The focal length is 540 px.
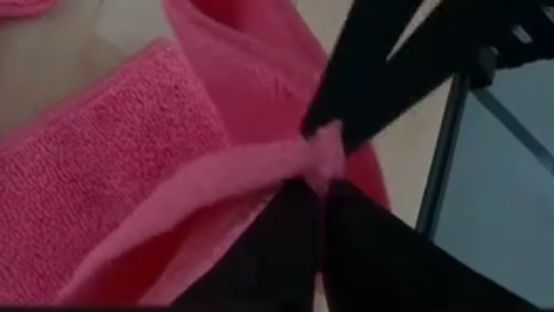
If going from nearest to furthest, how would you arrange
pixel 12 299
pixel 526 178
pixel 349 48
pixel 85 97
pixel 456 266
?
pixel 456 266, pixel 349 48, pixel 12 299, pixel 85 97, pixel 526 178

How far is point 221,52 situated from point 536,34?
0.55 metres

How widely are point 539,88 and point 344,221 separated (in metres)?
2.21

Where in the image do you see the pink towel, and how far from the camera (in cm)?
(319,155), 10.3 cm

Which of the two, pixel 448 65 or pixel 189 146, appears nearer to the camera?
pixel 448 65

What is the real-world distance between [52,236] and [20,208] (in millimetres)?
17

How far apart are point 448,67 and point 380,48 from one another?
1.1 centimetres

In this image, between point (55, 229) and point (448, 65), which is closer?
point (448, 65)

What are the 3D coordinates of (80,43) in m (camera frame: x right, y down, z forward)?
(-0.090, -0.051, 0.242)

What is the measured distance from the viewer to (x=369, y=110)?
0.300 feet

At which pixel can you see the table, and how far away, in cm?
(115, 70), 25.1 cm

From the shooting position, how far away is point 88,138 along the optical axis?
0.779ft

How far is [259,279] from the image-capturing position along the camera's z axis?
0.212ft

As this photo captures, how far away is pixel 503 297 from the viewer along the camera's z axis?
0.06 metres

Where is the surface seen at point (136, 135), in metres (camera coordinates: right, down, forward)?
(-0.065, -0.010, 0.250)

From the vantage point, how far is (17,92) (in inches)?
8.81

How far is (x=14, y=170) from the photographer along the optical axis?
0.22 metres

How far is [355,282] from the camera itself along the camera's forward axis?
76mm

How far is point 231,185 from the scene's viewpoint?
0.12 meters
